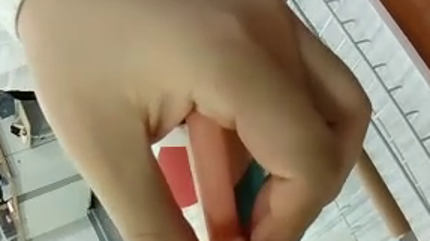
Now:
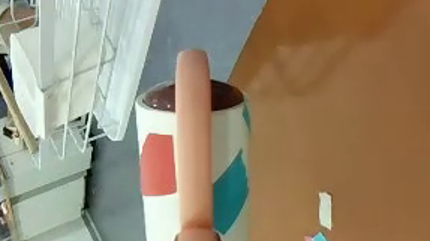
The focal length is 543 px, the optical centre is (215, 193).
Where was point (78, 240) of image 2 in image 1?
[84, 239]
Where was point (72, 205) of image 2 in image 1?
[78, 204]
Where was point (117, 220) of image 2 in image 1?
hidden
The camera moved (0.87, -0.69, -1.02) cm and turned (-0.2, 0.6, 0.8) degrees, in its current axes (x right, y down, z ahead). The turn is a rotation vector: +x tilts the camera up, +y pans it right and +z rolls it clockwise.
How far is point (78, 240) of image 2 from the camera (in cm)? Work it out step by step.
In image 1: (84, 239)
Lens distortion: small
With the camera's turn undone = (84, 239) rotated by (0.2, -0.6, -0.8) degrees = (79, 239)
Disparity in x = 79 − 78 = 1 px, too small to triangulate
Depth by eye ≈ 543.6 cm
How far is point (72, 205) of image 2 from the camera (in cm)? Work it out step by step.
In image 1: (78, 204)
Lens distortion: small
With the camera's turn undone = (78, 204) rotated by (0.2, -0.6, -0.8) degrees = (72, 204)
Disparity in y = 204 − 205 = -1 px, too small to triangulate
Depth by eye ≈ 515.5 cm
